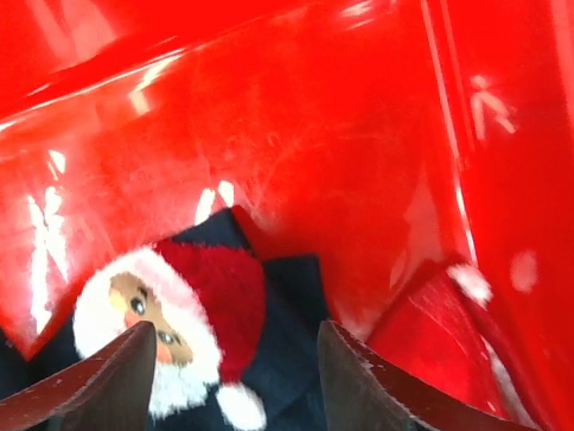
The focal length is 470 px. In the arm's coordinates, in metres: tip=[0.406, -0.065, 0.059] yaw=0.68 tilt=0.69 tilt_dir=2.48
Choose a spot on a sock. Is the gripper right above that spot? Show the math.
Sock: at (225, 394)
Spot straight below the gripper: (243, 318)
Error right in the image ≈ -0.006 m
Error up in the image ≈ -0.028 m
Image right, in the arm's axes = (cos(yaw), sin(yaw)) = (cos(0.68), sin(0.68)) = (0.778, 0.629)
Image up, in the arm's axes = (-sin(yaw), cos(yaw)) = (-0.629, 0.778)
Move = error right × image right + error up × image up = -0.006 × (0.778, 0.629) + (-0.028) × (-0.629, 0.778) = (0.013, -0.026) m
New position = tip + move = (0.406, -0.065) + (0.013, -0.026) = (0.419, -0.091) m
Distance to move = √(0.013² + (-0.026)²) = 0.029 m
Lined up (within 0.02 m)? 0.029 ≥ 0.02, so no
